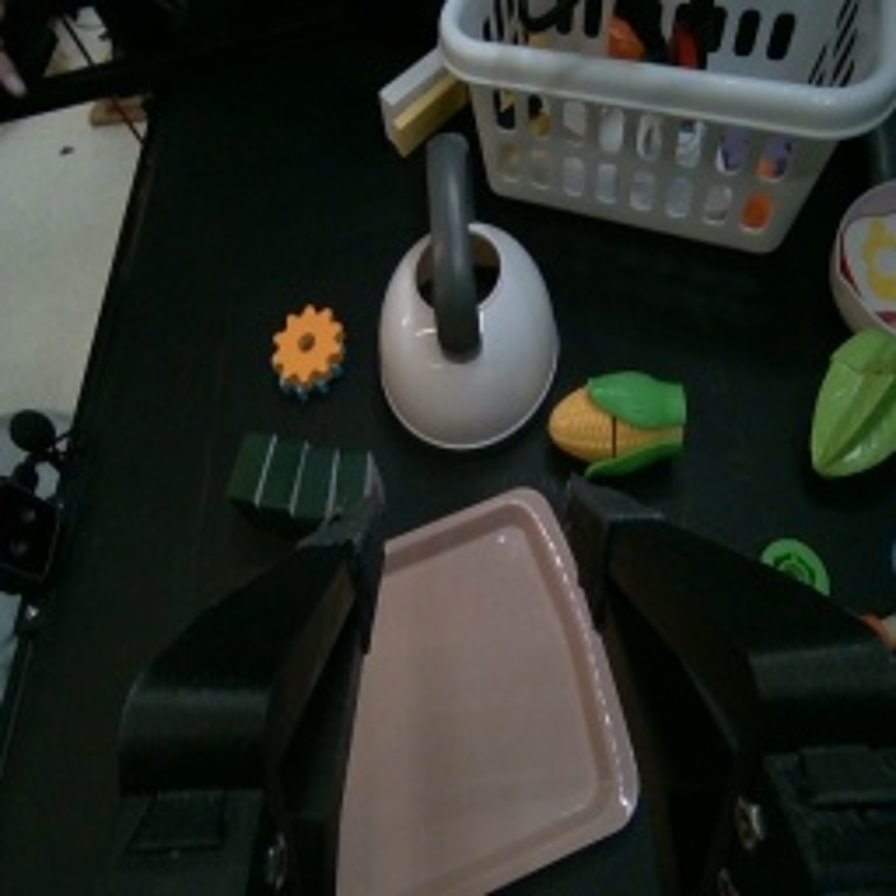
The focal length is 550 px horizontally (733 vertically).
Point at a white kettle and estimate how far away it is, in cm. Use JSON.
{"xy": [467, 330], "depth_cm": 31.0}
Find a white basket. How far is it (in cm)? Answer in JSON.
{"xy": [726, 155], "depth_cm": 36.9}
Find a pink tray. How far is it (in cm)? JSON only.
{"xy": [491, 747], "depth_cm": 29.5}
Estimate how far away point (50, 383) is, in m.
1.347
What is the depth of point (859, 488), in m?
0.325
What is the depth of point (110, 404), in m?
0.430
